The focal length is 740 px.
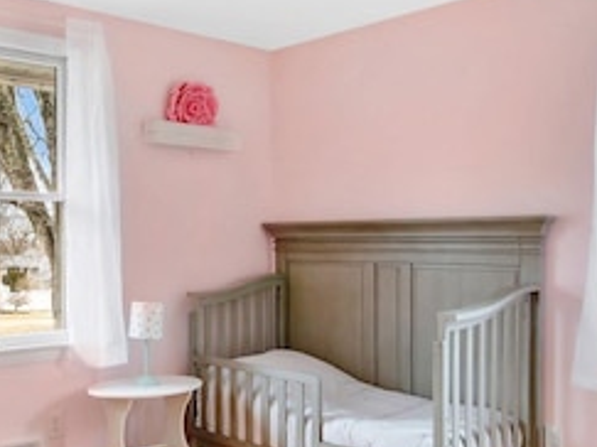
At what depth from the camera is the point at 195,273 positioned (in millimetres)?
3703

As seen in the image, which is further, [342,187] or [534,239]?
[342,187]

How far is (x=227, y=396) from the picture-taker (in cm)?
336

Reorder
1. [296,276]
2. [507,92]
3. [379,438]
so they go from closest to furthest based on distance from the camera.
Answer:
[379,438] < [507,92] < [296,276]

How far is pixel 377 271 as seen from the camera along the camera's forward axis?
3.70 m

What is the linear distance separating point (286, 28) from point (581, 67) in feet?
4.30

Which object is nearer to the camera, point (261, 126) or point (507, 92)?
point (507, 92)

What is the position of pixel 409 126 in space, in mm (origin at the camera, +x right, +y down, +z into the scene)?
(474, -442, 3668)

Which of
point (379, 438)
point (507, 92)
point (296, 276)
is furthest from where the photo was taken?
point (296, 276)

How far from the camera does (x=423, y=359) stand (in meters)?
3.54

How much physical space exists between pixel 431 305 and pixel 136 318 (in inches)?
52.3

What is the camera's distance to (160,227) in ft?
11.6

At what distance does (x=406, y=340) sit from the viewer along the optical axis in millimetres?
3605

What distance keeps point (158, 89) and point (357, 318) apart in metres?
1.47

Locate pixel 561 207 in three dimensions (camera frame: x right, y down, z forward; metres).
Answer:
(0.99, -0.05, 3.24)

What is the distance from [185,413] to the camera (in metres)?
3.47

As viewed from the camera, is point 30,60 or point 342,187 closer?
point 30,60

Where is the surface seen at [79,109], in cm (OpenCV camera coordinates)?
(-94, -49, 310)

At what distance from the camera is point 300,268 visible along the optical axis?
4.00m

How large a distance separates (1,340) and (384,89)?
2134 millimetres

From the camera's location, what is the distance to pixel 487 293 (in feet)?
11.1

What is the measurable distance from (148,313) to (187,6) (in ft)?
4.50

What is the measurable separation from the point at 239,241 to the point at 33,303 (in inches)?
48.6
